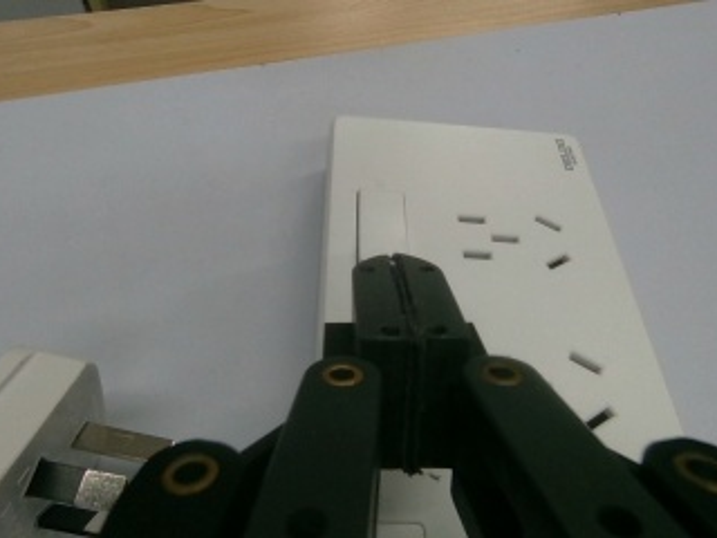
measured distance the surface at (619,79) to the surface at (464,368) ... 22.0 centimeters
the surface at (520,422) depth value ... 6.2 centimeters
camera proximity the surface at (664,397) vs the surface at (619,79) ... the surface at (664,397)
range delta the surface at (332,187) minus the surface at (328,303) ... 4.2 centimeters
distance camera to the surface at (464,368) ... 7.4 centimeters
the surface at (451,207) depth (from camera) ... 14.3 centimeters
